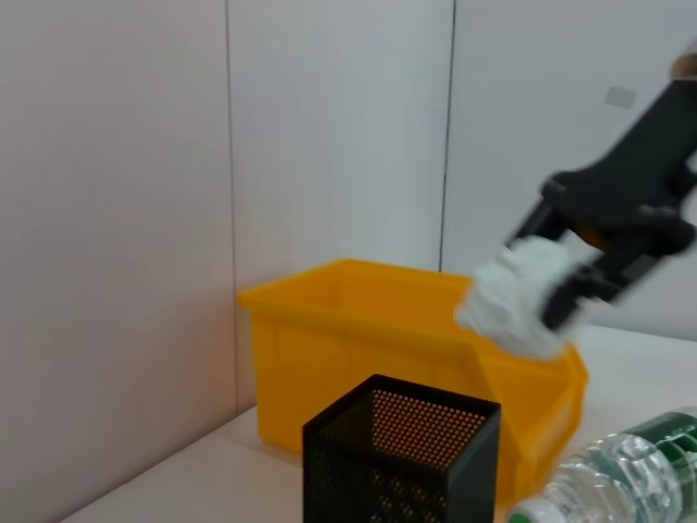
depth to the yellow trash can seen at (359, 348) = 0.424 metres.
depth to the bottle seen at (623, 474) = 0.377 metres.
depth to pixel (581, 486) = 0.369 metres.
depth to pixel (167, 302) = 0.475 metres.
